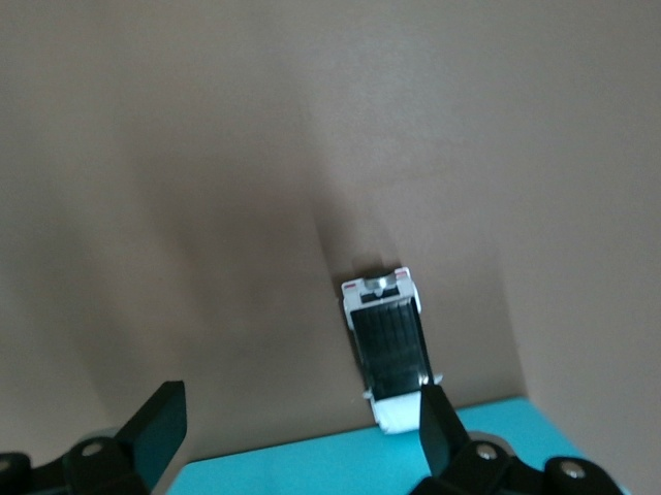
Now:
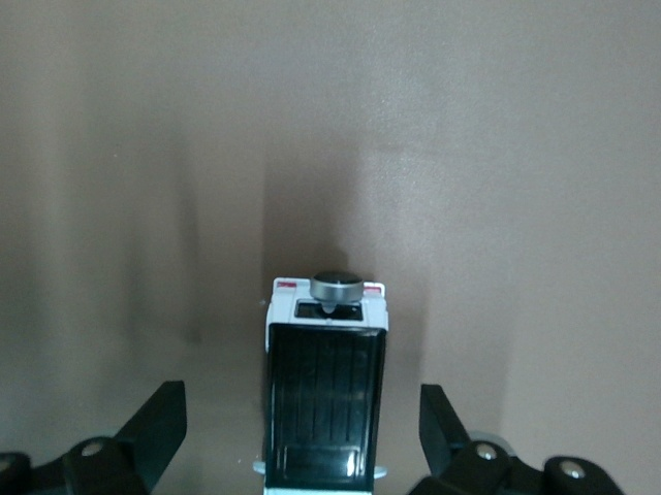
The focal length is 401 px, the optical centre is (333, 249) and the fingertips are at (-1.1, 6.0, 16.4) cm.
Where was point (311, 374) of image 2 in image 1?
[380, 332]
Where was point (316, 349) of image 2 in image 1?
[379, 318]
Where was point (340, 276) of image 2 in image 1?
[380, 272]
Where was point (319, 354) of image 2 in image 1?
[382, 320]
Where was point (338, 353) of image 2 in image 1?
[392, 316]
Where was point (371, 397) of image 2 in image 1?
[418, 336]
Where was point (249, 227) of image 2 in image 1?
[315, 256]
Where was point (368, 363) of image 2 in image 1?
[410, 318]
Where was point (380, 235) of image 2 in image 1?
[396, 237]
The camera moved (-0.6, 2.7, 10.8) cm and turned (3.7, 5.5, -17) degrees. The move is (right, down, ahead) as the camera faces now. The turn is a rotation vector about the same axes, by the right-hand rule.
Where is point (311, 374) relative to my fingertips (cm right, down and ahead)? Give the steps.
In image 1: (380, 332)
Lens distortion: small, but the shift is too small to rely on once the turn is undone
Depth ~ 14.8 cm
Right of the camera = (x - centre x) * depth / focal length = (311 - 333) * 14.8 / 401 = -0.8 cm
Down from the camera = (y - centre y) * depth / focal length = (374 - 249) * 14.8 / 401 = 4.6 cm
Offset = (right, down, depth) - fingertips = (-0.8, 4.6, 14.8) - (-1.1, 6.0, 16.4) = (0.3, -1.4, -1.6) cm
If I closed now, would that point be between the fingertips? maybe
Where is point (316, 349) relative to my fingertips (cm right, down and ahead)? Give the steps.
In image 1: (379, 318)
Lens distortion: small
Without the rotation = (379, 318) rotated by (-3.7, -5.5, 17) degrees = (315, 349)
Shift in x = 315 - 316 = -1 px, too small to triangulate
Depth ~ 14.7 cm
Right of the camera = (x - centre x) * depth / focal length = (316 - 333) * 14.7 / 401 = -0.6 cm
Down from the camera = (y - centre y) * depth / focal length = (349 - 249) * 14.7 / 401 = 3.7 cm
Offset = (right, down, depth) - fingertips = (-0.6, 3.7, 14.7) - (-1.1, 6.0, 16.4) = (0.5, -2.3, -1.7) cm
If I closed now, would that point be between the fingertips? no
